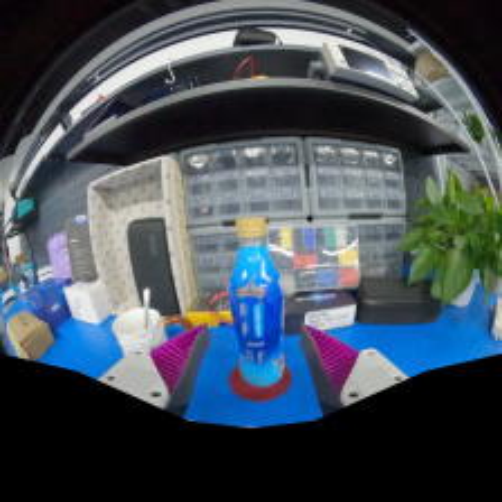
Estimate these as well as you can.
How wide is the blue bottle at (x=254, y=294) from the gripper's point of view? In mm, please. 52
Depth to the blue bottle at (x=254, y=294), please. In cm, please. 18.1
